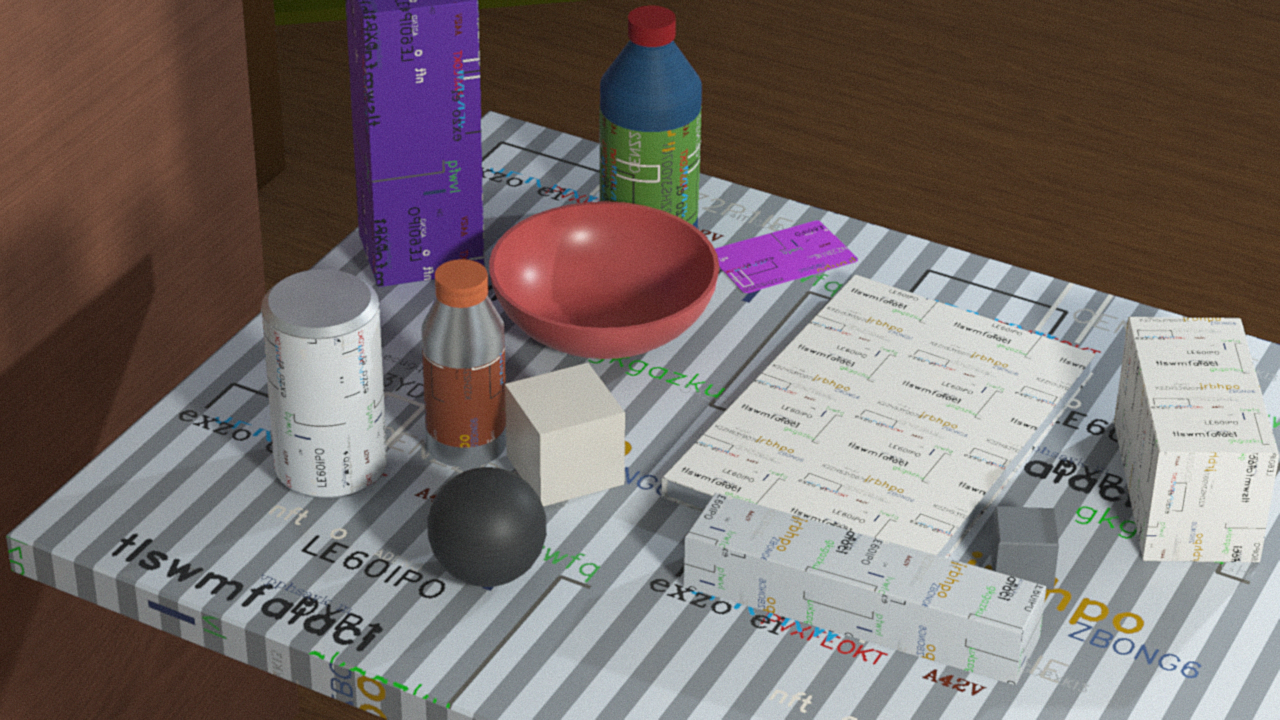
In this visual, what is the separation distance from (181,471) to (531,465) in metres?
0.209

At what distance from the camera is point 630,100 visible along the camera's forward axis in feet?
5.919

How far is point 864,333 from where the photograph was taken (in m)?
1.774

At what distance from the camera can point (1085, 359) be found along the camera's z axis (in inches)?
69.08

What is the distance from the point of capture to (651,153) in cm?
182.1

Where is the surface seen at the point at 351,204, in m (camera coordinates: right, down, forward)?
(-0.321, -0.173, 3.171)

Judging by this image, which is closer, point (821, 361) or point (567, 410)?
point (567, 410)

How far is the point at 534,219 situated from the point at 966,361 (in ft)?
0.954

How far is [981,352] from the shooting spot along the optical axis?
175.9cm

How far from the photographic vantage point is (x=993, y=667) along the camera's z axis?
1.537 meters

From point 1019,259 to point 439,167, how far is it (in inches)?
55.45

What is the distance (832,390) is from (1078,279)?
1392mm

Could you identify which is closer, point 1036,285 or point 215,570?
point 215,570

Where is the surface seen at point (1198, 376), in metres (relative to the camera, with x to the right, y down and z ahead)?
(0.320, 0.009, 1.635)

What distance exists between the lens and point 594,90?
3.377 m

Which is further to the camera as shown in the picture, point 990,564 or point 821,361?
point 821,361

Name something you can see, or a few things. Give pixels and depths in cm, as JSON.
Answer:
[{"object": "box", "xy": [1194, 440], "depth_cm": 158.6}]

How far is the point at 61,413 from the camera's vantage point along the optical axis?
6.689 feet
